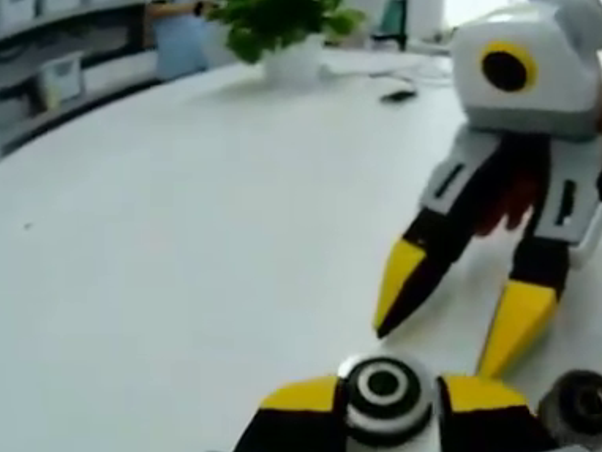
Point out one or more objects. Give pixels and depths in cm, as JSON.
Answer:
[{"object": "wheel", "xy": [386, 399], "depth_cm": 11.6}]

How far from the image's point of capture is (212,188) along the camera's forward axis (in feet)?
1.062

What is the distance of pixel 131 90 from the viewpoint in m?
2.191

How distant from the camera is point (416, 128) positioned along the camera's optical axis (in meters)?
0.446

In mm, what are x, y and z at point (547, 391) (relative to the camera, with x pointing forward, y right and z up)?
(116, 114, -84)

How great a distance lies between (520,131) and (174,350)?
0.222 metres

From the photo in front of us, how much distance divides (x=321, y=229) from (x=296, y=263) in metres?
0.041

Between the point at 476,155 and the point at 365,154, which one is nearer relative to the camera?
the point at 476,155

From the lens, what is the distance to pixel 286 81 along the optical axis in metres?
0.731

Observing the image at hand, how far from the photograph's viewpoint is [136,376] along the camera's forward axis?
0.154 meters

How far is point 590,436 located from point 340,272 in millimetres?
169

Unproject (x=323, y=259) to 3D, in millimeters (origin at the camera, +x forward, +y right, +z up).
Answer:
(222, 14, -22)

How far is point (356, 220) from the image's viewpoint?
258 millimetres

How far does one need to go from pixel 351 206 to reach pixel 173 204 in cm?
16.8

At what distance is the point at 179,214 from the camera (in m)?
0.289

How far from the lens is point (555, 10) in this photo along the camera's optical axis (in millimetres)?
94

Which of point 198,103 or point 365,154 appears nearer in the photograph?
point 365,154

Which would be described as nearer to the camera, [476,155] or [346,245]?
[476,155]
